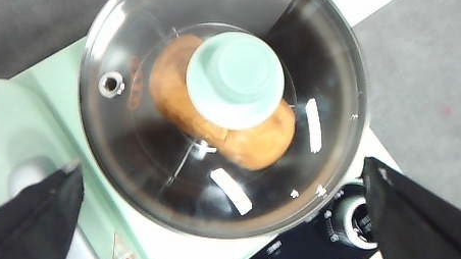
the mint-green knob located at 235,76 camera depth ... 21 centimetres
